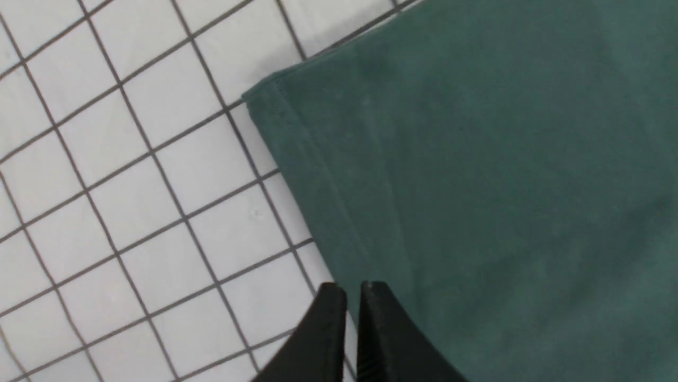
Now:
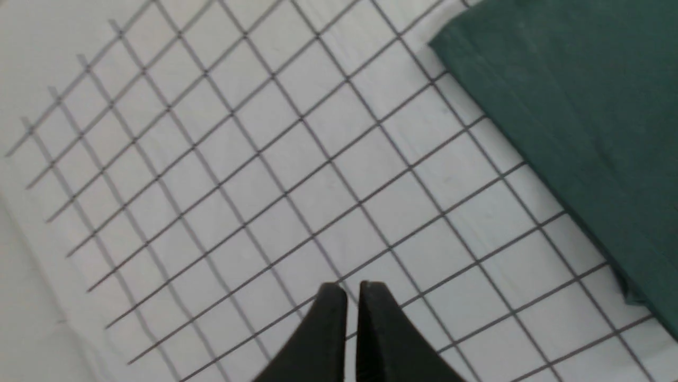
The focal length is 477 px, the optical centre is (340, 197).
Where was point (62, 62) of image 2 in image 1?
out of view
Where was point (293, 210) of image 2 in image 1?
[189, 246]
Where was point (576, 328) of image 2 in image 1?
out of view
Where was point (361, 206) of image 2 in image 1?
[290, 255]
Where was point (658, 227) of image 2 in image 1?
out of view
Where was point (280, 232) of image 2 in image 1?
[167, 273]
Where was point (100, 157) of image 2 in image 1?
out of view
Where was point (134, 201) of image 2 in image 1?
out of view
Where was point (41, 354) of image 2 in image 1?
out of view
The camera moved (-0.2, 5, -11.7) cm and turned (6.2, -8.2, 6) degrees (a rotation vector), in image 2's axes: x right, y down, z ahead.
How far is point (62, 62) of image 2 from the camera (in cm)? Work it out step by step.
Match in image 1: out of view, so can't triangulate
Depth ≈ 44.7 cm
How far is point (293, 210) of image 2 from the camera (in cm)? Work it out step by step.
Match in image 1: (189, 246)
Lens distortion: small
With the camera's turn undone = (189, 246) rotated by (-6.2, 8.2, -6) degrees = (268, 308)
Parallax in y = 308 − 210 = 98 px
Pixels from centre = 308 − 197 = 111 px
Depth = (focal length × move down − pixels from centre × move ahead) ÷ parallax = (477 × 5 − 111 × (-11.7)) ÷ 98 = (2385 − (-1298.7)) ÷ 98 = 3683.7 ÷ 98 = 37.6 cm
